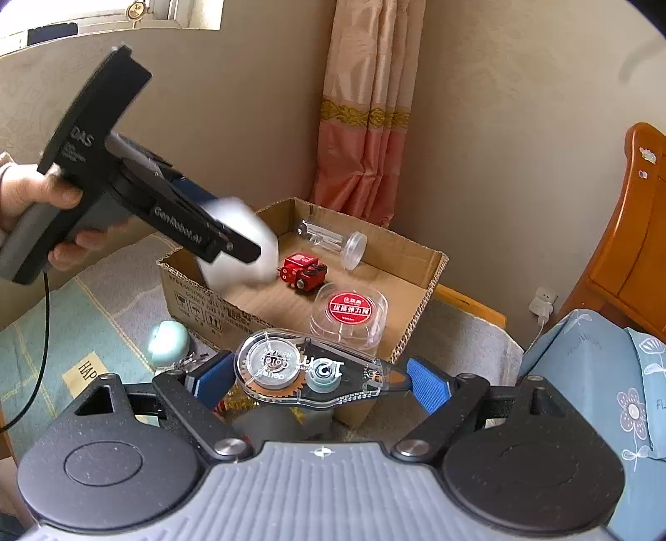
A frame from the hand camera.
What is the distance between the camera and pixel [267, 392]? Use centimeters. 11.5
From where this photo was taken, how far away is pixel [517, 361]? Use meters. 0.371
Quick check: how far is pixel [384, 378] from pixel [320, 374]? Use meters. 0.027
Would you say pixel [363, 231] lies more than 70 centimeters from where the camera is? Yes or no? No
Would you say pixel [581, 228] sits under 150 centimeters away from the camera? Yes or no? Yes
